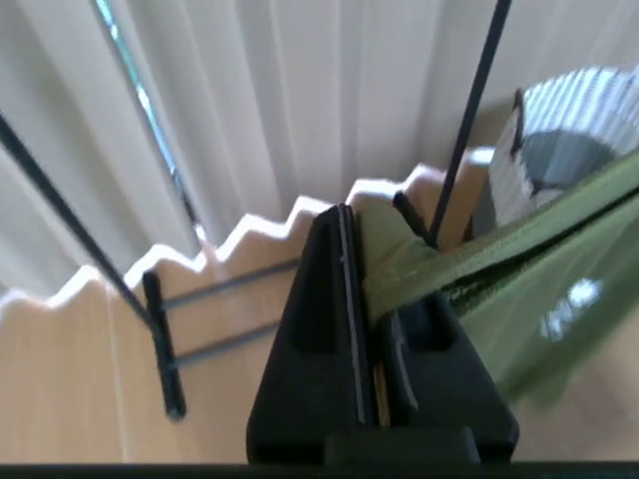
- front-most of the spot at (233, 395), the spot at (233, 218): The spot at (233, 395).
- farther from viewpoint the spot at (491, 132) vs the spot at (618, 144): The spot at (491, 132).
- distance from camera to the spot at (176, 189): 1.022m.
